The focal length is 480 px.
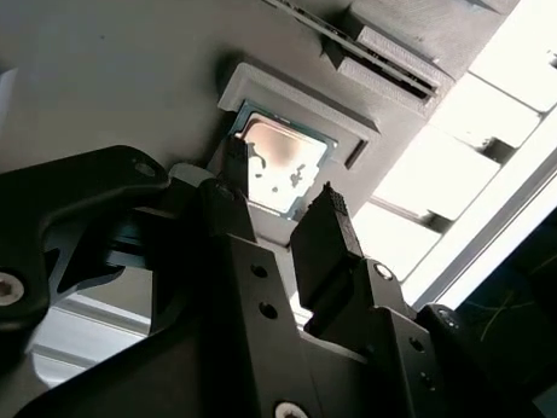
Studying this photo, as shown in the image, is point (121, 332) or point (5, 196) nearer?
point (5, 196)

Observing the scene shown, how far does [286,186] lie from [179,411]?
123 mm

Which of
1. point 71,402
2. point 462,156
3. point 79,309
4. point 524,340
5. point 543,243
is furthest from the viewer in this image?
point 524,340

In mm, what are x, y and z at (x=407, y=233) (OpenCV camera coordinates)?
(59, 12, 223)

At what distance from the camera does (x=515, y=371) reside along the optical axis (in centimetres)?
159.5

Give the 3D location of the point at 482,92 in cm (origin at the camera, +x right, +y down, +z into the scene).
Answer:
(7.9, -4.5, 19.1)

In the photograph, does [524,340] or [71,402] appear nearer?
[71,402]

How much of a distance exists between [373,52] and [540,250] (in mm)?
1350

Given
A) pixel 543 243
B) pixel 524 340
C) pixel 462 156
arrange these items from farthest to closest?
1. pixel 524 340
2. pixel 543 243
3. pixel 462 156

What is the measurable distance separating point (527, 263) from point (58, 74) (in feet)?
4.602

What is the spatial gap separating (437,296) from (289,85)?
14.1 centimetres

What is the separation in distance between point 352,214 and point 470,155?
0.055m

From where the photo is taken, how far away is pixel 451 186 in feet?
0.695

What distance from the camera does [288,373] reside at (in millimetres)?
70

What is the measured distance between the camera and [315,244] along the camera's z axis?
14.8cm

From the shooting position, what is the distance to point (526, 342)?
4.974 ft

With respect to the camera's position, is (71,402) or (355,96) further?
(355,96)

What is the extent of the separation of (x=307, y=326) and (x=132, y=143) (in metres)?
0.100

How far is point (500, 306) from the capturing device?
141.2 centimetres

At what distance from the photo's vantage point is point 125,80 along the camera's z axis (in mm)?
168

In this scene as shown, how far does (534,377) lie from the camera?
1617 millimetres

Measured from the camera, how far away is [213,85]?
17.2 centimetres

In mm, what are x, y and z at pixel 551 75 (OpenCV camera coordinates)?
(104, -51, 189)
